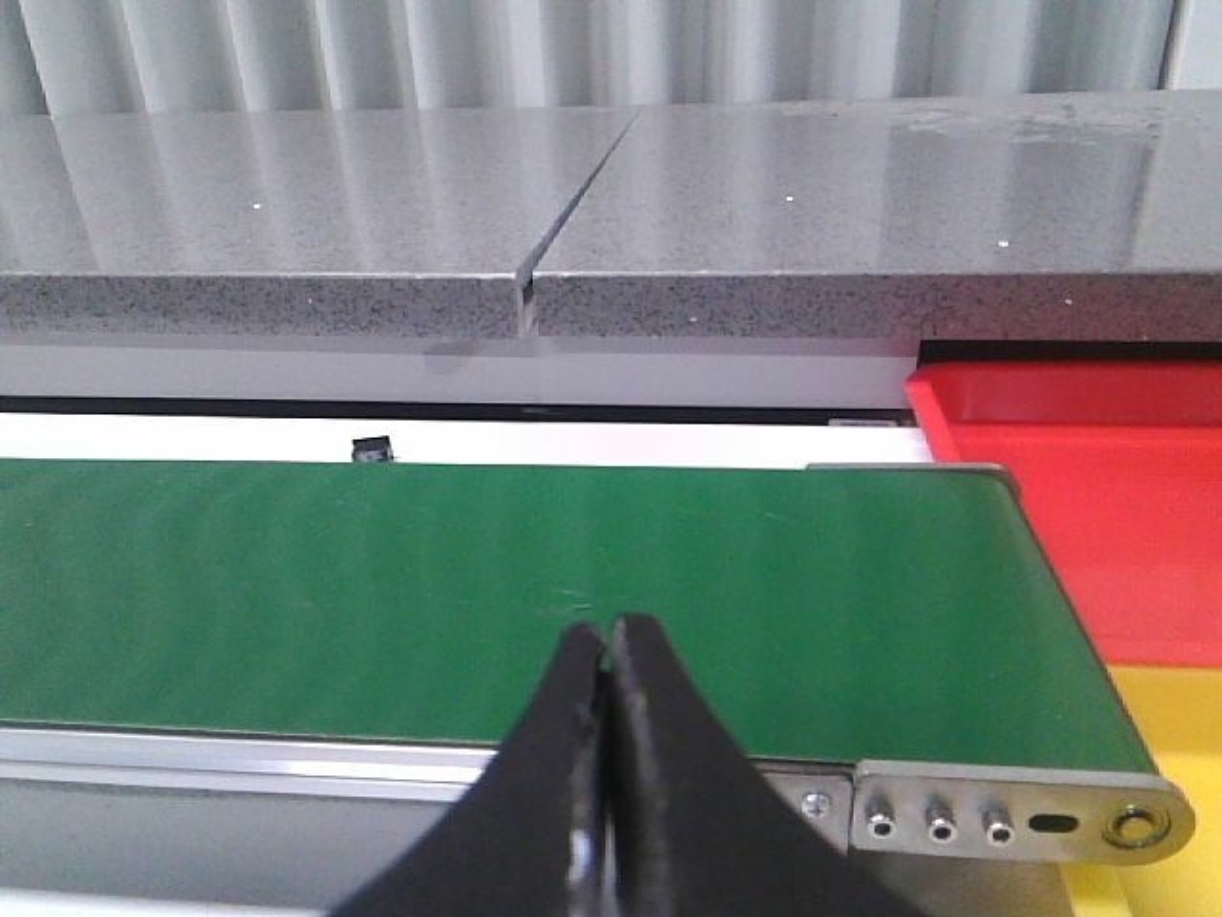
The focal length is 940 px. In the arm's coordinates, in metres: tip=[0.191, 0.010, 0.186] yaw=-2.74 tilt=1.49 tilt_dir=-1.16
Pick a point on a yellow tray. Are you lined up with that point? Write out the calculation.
Yellow tray: at (1173, 702)
Where the gripper would land if it went straight down: below the picture
Offset right in the picture ≈ 0.175 m
Offset up in the picture ≈ 0.164 m
Picture right, in the arm's axes = (cos(yaw), sin(yaw)) = (cos(-2.74), sin(-2.74)) = (-0.920, -0.391)
Picture up, in the arm's axes = (-sin(yaw), cos(yaw)) = (0.391, -0.920)
Move = offset right × picture right + offset up × picture up = 0.175 × (-0.920, -0.391) + 0.164 × (0.391, -0.920) = (-0.097, -0.219) m
New position = tip + move = (0.191, 0.010) + (-0.097, -0.219) = (0.094, -0.209) m
Length of the move = √((-0.097)² + (-0.219)²) = 0.240 m
Lined up (within 0.02 m)? 0.240 ≥ 0.02, so no
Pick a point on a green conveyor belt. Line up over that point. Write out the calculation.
Green conveyor belt: at (860, 612)
Where the gripper would land if it went straight down: below the picture
Offset right in the picture ≈ 0.065 m
Offset up in the picture ≈ 0.151 m
Picture right, in the arm's axes = (cos(yaw), sin(yaw)) = (cos(-2.74), sin(-2.74)) = (-0.920, -0.391)
Picture up, in the arm's axes = (-sin(yaw), cos(yaw)) = (0.391, -0.920)
Move = offset right × picture right + offset up × picture up = 0.065 × (-0.920, -0.391) + 0.151 × (0.391, -0.920) = (-0.001, -0.164) m
New position = tip + move = (0.191, 0.010) + (-0.001, -0.164) = (0.190, -0.154) m
Length of the move = √((-0.001)² + (-0.164)²) = 0.164 m
Lined up already (within 0.02 m)? 0.164 ≥ 0.02, so no
